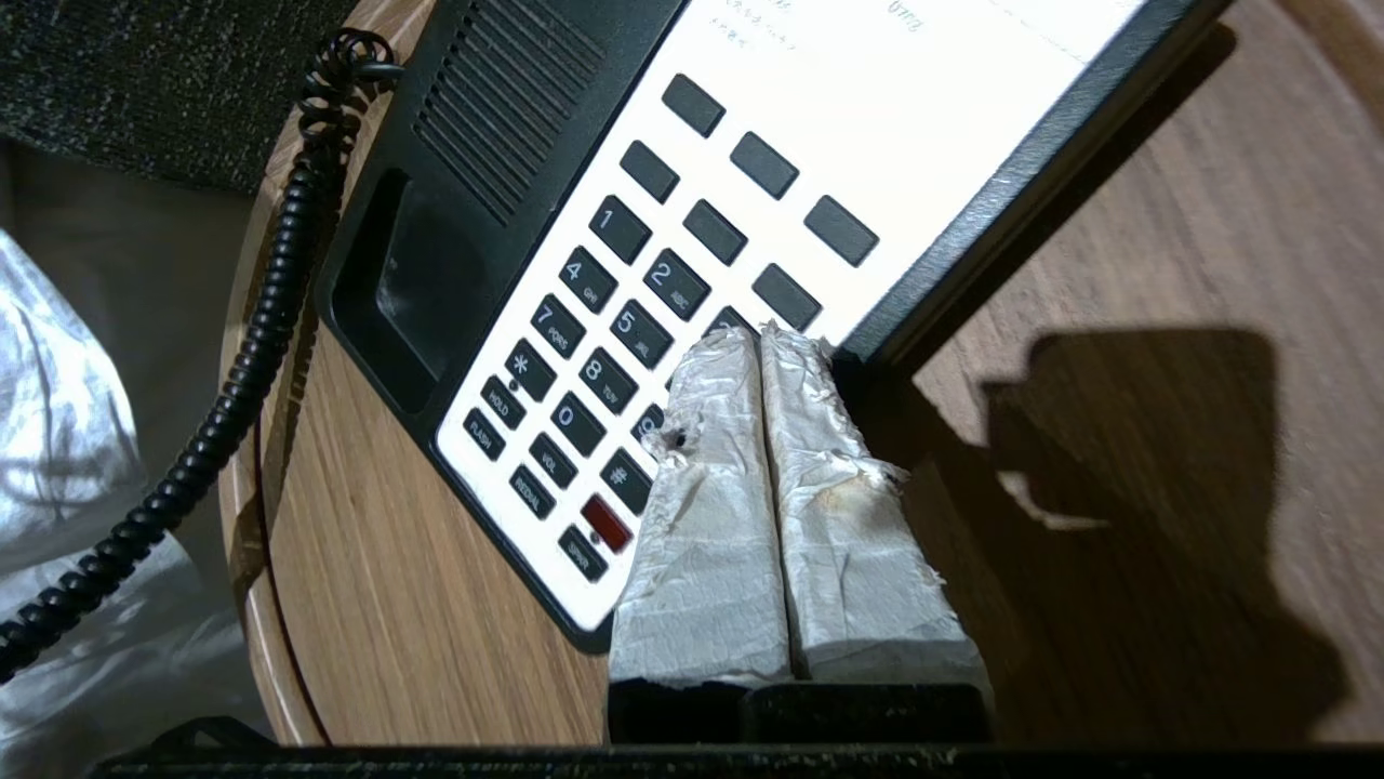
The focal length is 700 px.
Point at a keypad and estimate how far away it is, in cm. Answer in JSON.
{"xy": [679, 288], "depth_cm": 16.9}
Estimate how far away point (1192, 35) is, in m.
0.119
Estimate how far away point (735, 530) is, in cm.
8.5
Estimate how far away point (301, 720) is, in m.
0.281
